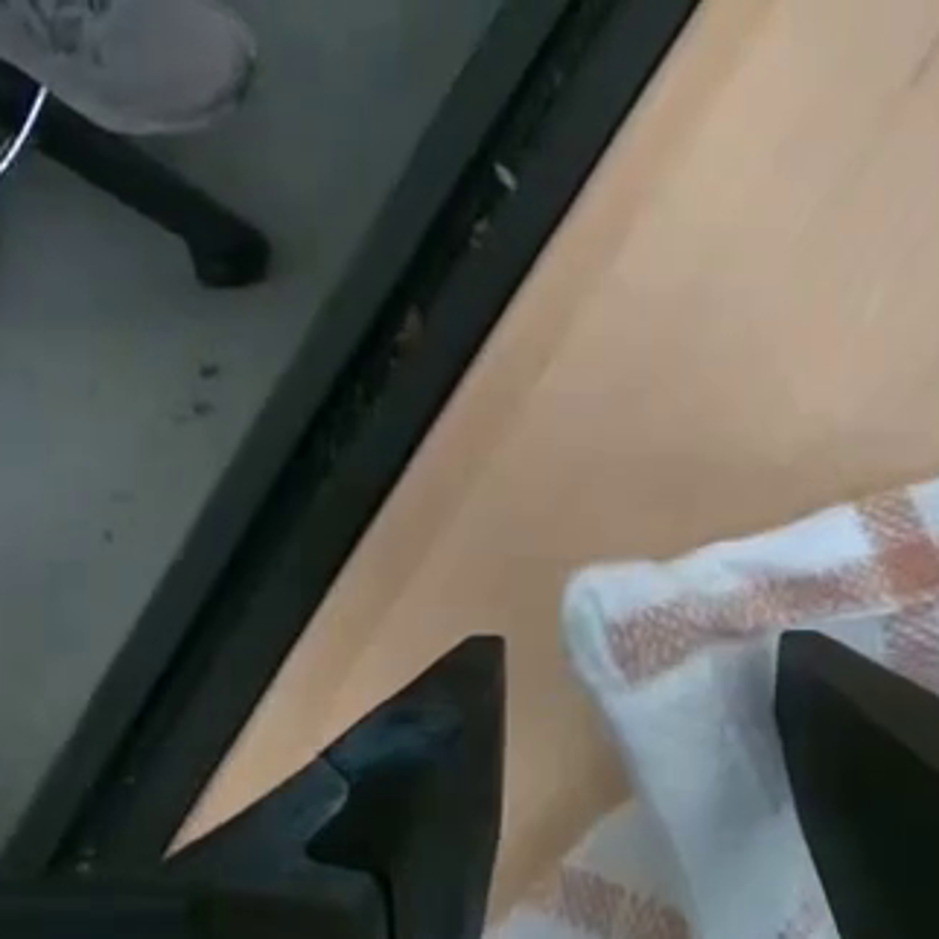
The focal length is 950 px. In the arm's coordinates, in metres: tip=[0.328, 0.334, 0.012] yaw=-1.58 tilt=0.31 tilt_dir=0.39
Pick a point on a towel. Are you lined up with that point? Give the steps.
Towel: at (794, 610)
Where the gripper would land: (642, 686)
Error right in the image ≈ 0.017 m
Error up in the image ≈ 0.009 m
Image right, in the arm's axes = (cos(yaw), sin(yaw)) = (cos(-1.58), sin(-1.58)) = (-0.009, -1.000)
Image up, in the arm's axes = (-sin(yaw), cos(yaw)) = (1.000, -0.009)
Move = error right * image right + error up * image up = 0.017 * (-0.009, -1.000) + 0.009 * (1.000, -0.009) = (0.009, -0.017) m
Goal = tip + move = (0.328, 0.334) + (0.009, -0.017) = (0.337, 0.317) m
Length of the move = sqrt(0.009^2 + (-0.017)^2) = 0.019 m
Lined up (within 0.02 m)? 0.019 < 0.02, so yes
